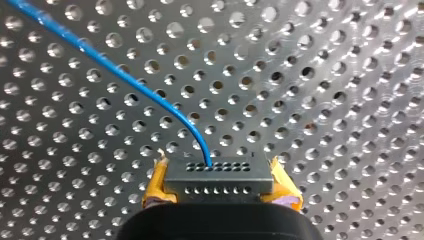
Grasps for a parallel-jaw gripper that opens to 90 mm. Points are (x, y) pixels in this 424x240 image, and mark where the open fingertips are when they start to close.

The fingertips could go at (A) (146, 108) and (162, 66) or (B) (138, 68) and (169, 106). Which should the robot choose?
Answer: A

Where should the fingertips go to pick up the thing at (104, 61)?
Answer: [[134, 100], [144, 54]]

